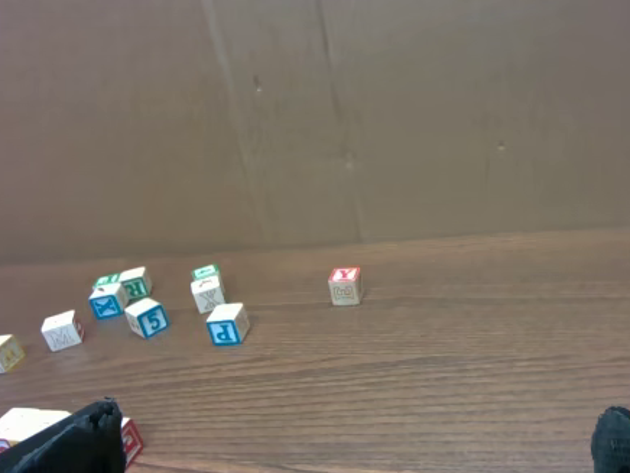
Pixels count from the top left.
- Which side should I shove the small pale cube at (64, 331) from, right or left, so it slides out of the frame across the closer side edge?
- Right.
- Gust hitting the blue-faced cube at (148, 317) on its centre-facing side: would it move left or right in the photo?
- Left.
